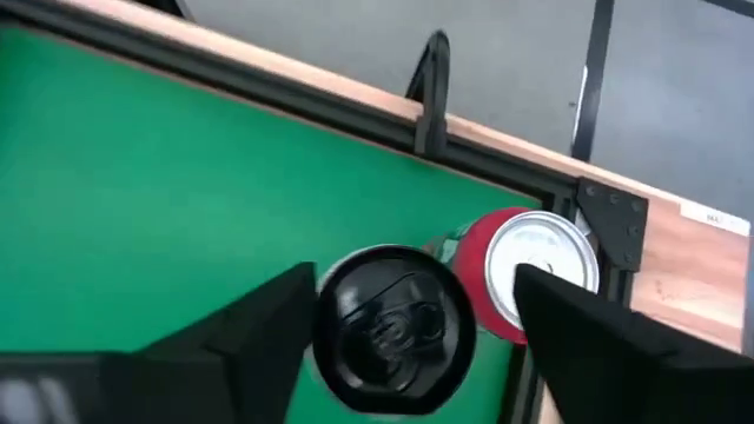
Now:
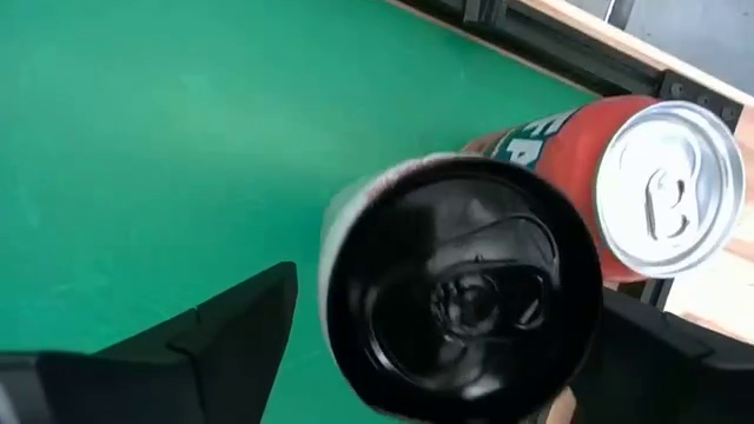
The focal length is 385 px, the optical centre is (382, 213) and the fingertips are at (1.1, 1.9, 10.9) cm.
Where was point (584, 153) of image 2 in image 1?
[477, 249]
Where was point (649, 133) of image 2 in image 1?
[525, 233]
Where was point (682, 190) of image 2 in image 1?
[554, 270]
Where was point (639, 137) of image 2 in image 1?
[517, 236]
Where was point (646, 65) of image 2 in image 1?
[564, 174]
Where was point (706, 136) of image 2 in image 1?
[566, 232]
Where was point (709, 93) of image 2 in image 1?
[618, 192]
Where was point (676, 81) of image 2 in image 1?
[589, 185]
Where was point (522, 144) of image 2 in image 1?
[449, 243]
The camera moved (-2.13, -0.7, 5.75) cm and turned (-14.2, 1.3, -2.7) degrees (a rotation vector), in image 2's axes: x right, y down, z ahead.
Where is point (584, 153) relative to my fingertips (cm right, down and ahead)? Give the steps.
In image 1: (477, 249)
Lens distortion: small
Corrected for the turn = (477, 249) rotated by (14.2, -1.3, 2.7) degrees = (469, 157)
Shift in x = 469 − 584 = -115 px
Pixels from centre = 469 − 382 = 87 px
Depth = (focal length × move right − pixels from centre × move ahead) ÷ shift = (385 × (-2.13) − 87 × 5.75) ÷ (-115) = (-820.05 − 500.25) ÷ (-115) = -1320.3 ÷ (-115) = 11.5 cm
Right of the camera = (x − centre x) × depth ÷ focal length = (584 − 382) × 11.5 ÷ 385 = 6.0 cm
Down from the camera = (y − centre y) × depth ÷ focal length = (153 − 213) × 11.5 ÷ 385 = -1.8 cm
From the fingertips = (right, down, depth) − fingertips = (6.0, -1.8, 11.5) − (1.1, 1.9, 10.9) = (4.9, -3.7, 0.6) cm
Between the fingers? no
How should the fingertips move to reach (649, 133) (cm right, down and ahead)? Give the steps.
In image 1: (525, 233)
Lens distortion: small
Corrected for the turn = (525, 233) rotated by (14.2, -1.3, 2.7) degrees = (518, 144)
Shift in x = 518 − 649 = -131 px
Pixels from centre = 518 − 382 = 136 px
Depth = (focal length × move right − pixels from centre × move ahead) ÷ shift = (385 × (-2.13) − 136 × 5.75) ÷ (-131) = (-820.05 − 782) ÷ (-131) = -1602.05 ÷ (-131) = 12.2 cm
Right of the camera ≈ 8.6 cm
Down from the camera ≈ -2.6 cm
From the fingertips = (right, down, depth) − fingertips = (8.6, -2.6, 12.2) − (1.1, 1.9, 10.9) = (7.5, -4.5, 1.3) cm
Between the fingers? no
